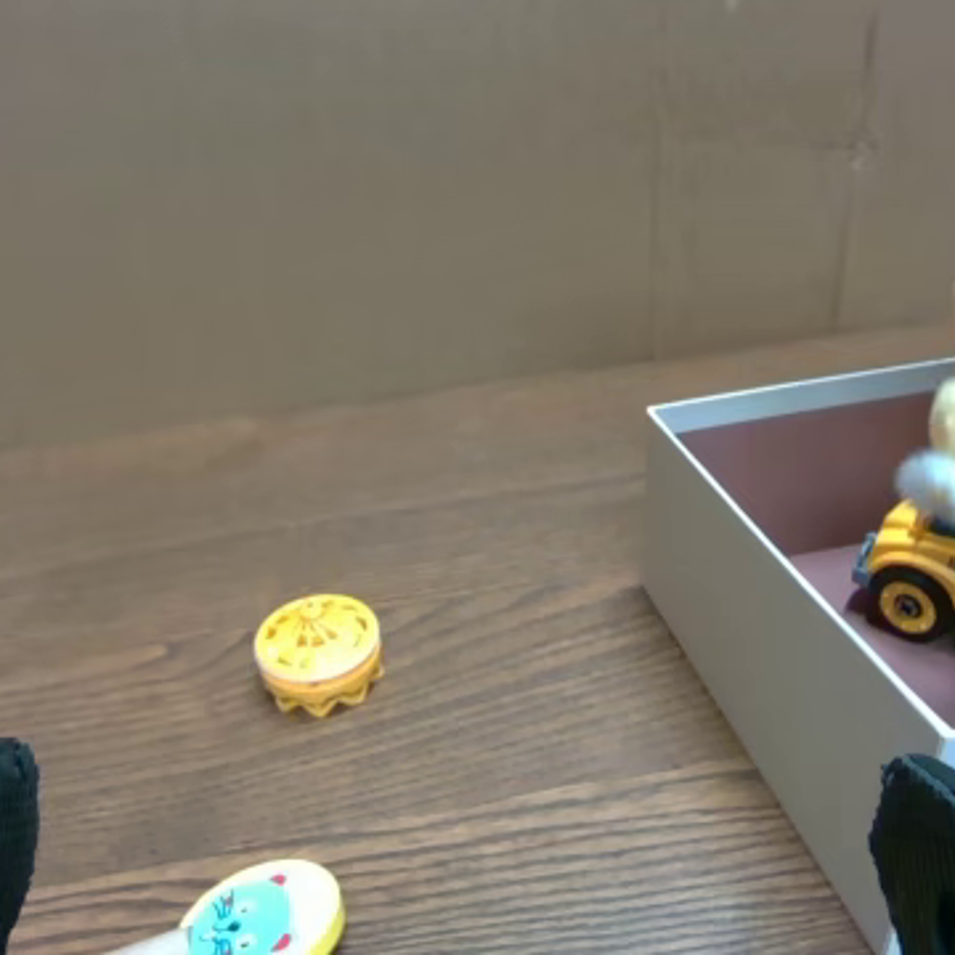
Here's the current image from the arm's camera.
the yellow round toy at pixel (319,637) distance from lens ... 13.7 inches.
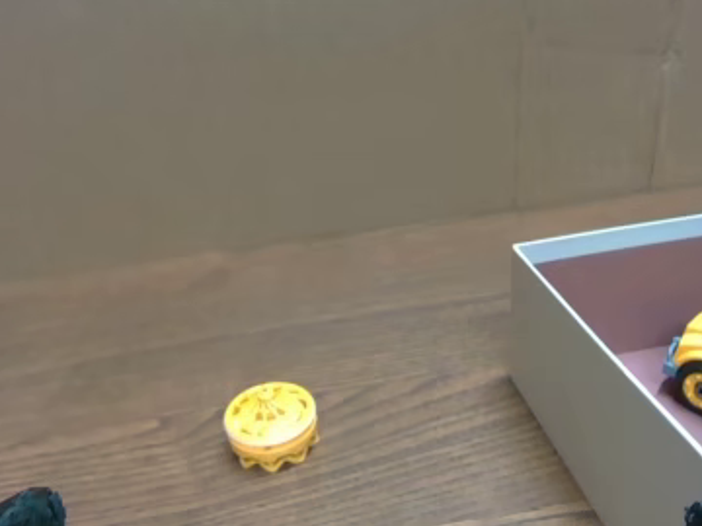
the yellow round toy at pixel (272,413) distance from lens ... 13.7 inches.
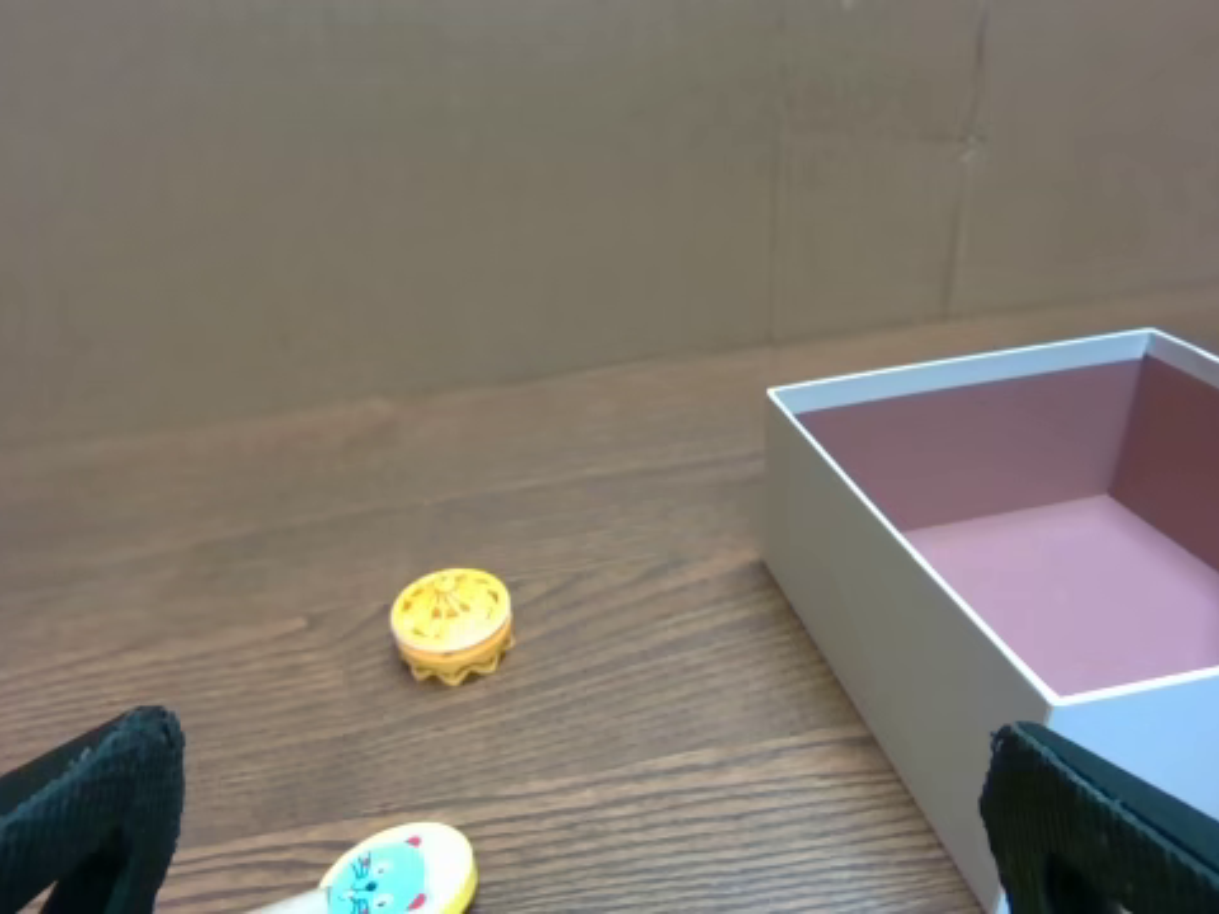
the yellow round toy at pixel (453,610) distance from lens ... 13.7 inches.
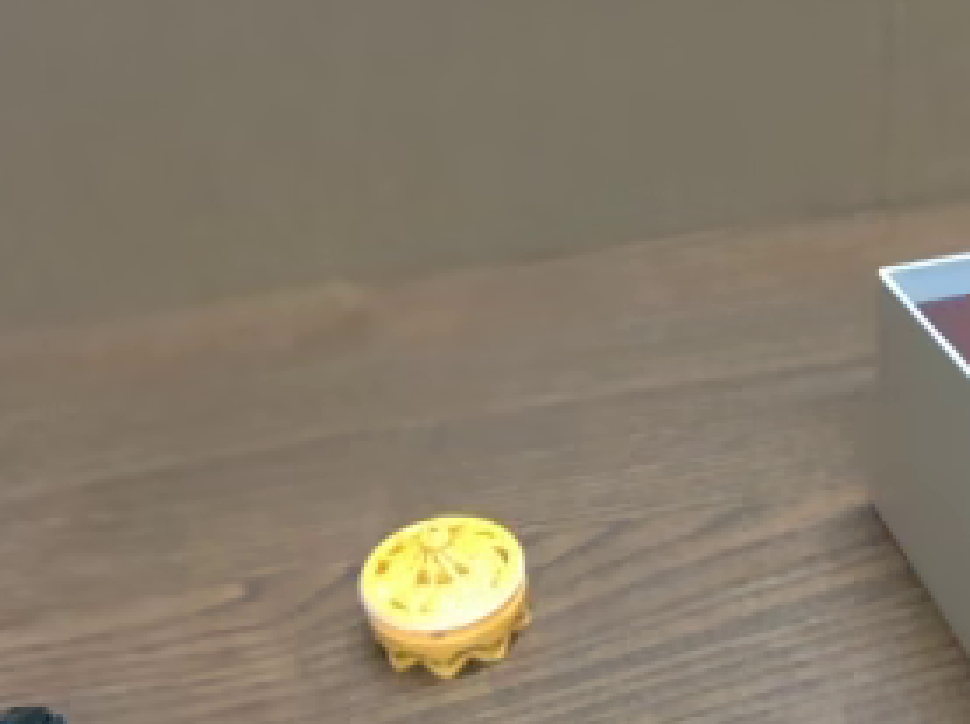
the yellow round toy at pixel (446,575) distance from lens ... 13.7 inches.
